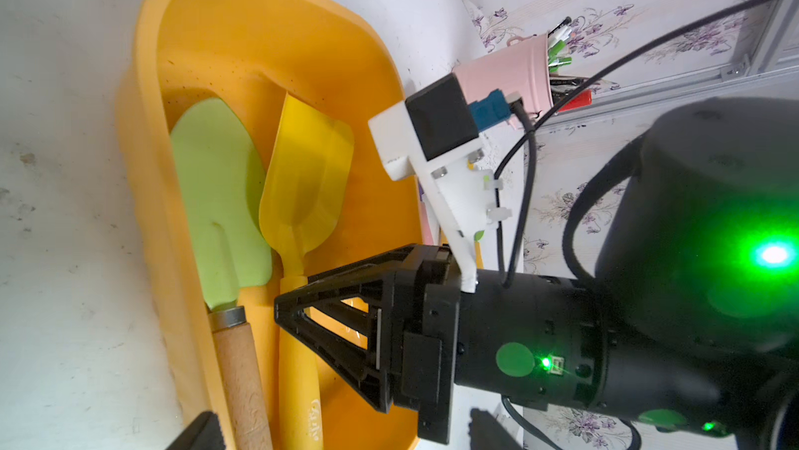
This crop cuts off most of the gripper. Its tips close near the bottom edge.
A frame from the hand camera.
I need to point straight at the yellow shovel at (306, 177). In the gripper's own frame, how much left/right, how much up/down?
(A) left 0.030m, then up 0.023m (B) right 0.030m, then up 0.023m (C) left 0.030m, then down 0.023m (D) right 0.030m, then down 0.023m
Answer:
(A)
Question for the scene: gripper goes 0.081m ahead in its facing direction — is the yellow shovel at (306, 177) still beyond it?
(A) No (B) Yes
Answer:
(B)
